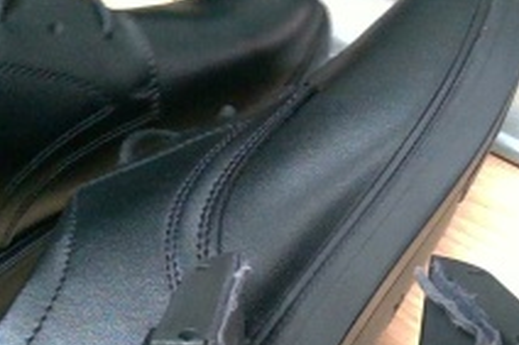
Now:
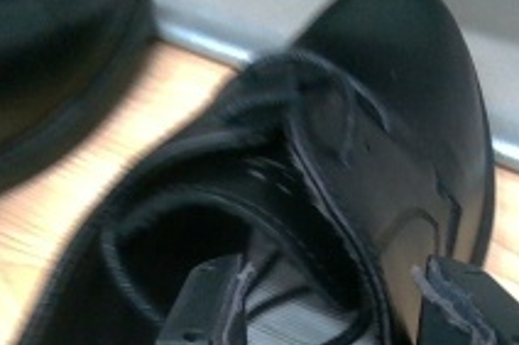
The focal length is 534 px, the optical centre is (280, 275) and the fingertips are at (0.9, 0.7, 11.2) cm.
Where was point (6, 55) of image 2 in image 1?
[205, 76]
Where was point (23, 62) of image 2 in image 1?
[218, 84]
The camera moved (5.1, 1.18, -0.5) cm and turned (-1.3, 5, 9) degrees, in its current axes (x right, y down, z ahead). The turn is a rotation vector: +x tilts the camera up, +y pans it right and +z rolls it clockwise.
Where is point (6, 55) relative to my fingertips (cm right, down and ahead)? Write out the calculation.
Match in image 1: (205, 76)
Lens distortion: small
Without the rotation = (205, 76) rotated by (1.3, -5, -9) degrees = (124, 77)
Shift in x = 124 − 6 = 118 px
Pixels from centre = 124 − 280 = -156 px
Depth = (focal length × move right − pixels from centre × move ahead) ÷ shift = (534 × 5.1 − (-156) × (-0.5)) ÷ 118 = (2723.4 − 78) ÷ 118 = 2645.4 ÷ 118 = 22.4 cm
Right of the camera ≈ -11.6 cm
Down from the camera ≈ -9.4 cm
Offset = (right, down, depth) − fingertips = (-11.6, -9.4, 22.4) − (0.9, 0.7, 11.2) = (-12.5, -10.1, 11.2) cm
Between the fingers? no
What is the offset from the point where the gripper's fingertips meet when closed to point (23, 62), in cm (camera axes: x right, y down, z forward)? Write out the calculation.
Match in image 1: (218, 84)
Lens distortion: small
Without the rotation = (218, 84) rotated by (1.3, -5, -9) degrees = (139, 83)
Shift in x = 139 − 23 = 116 px
Pixels from centre = 139 − 280 = -141 px
Depth = (focal length × move right − pixels from centre × move ahead) ÷ shift = (534 × 5.1 − (-141) × (-0.5)) ÷ 116 = (2723.4 − 70.5) ÷ 116 = 2652.9 ÷ 116 = 22.9 cm
Right of the camera ≈ -11.1 cm
Down from the camera ≈ -9.2 cm
Offset = (right, down, depth) − fingertips = (-11.1, -9.2, 22.9) − (0.9, 0.7, 11.2) = (-12.0, -9.9, 11.7) cm
Between the fingers? no
